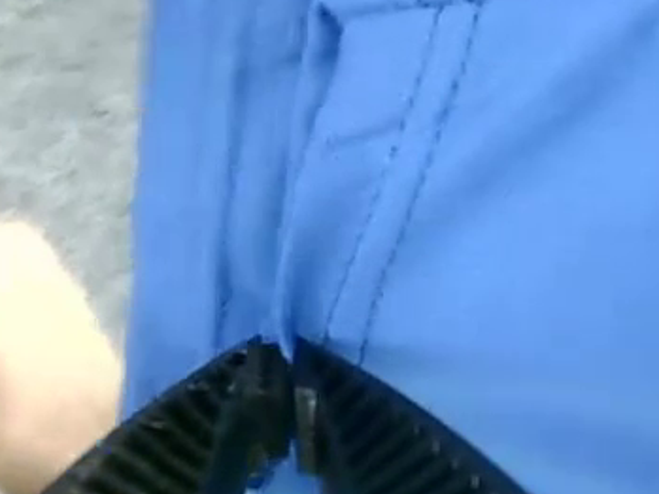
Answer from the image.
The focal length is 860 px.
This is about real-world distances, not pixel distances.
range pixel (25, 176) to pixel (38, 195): 0.4 centimeters.
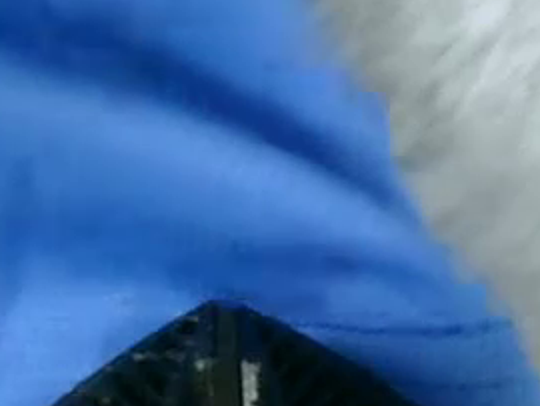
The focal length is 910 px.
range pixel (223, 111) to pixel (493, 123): 3.6 centimeters.
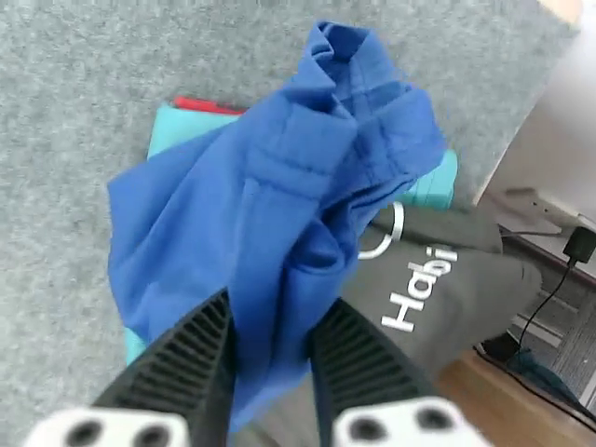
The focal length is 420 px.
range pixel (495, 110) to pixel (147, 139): 22.7 centimeters.
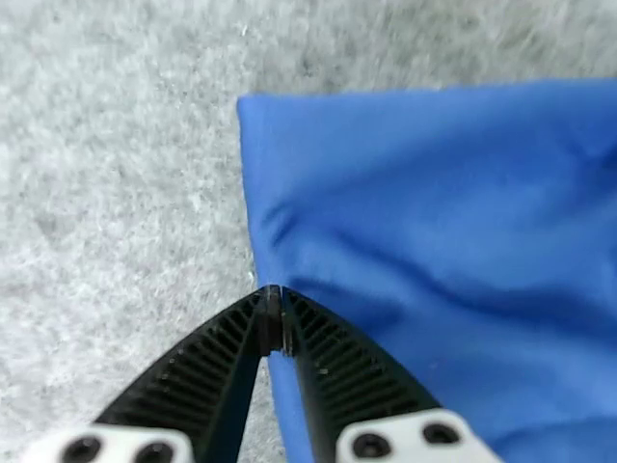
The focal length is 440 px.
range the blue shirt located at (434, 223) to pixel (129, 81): 9.9 centimeters.
